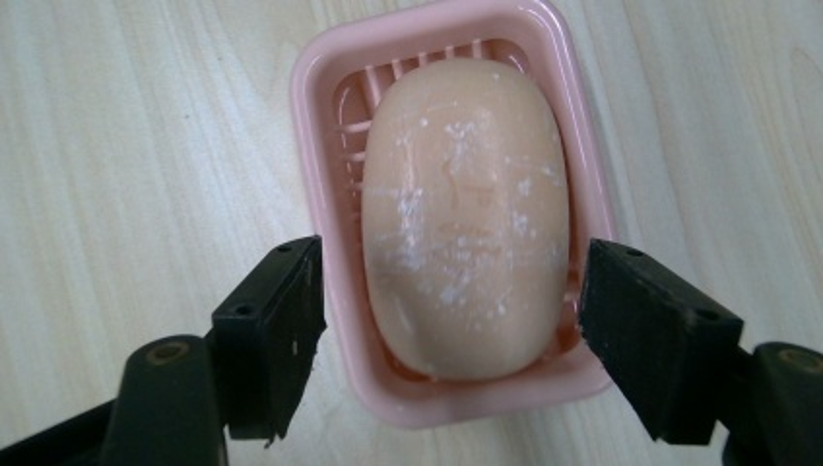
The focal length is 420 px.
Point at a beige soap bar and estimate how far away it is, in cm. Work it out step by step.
Pixel: (466, 199)
Edges: (465, 59), (465, 379)
Size in pixels = 379 − 59 = 320 px
Physical size ≈ 8.7 cm
Depth = focal length × physical size / size in pixels = 420 × 8.7 / 320 = 11.4 cm
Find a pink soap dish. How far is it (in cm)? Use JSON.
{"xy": [358, 57], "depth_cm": 12.3}
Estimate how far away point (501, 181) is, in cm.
10.7
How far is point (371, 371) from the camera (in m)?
0.12
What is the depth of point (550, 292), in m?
0.11
